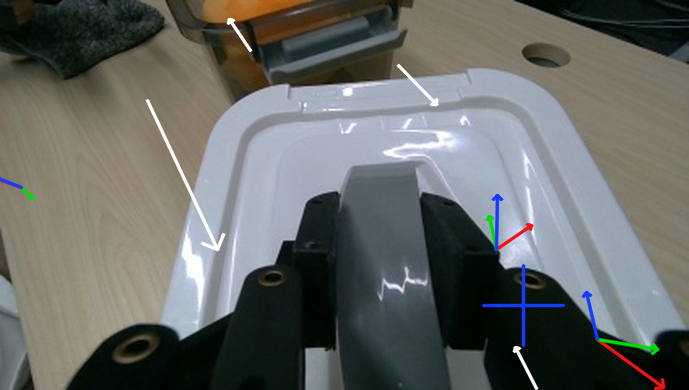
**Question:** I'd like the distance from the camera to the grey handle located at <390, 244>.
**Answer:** 8.3 cm

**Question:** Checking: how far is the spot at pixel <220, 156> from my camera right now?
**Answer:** 15.9 cm

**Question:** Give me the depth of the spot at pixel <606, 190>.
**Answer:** 12.6 cm

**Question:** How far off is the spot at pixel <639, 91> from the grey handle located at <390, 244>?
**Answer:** 39.3 cm

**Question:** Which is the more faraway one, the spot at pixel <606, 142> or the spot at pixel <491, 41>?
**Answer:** the spot at pixel <491, 41>

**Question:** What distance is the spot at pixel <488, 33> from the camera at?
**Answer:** 41.8 cm

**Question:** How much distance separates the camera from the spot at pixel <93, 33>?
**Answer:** 41.8 cm

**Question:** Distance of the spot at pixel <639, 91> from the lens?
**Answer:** 34.0 cm

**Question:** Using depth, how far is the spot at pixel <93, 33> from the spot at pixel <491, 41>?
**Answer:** 47.0 cm

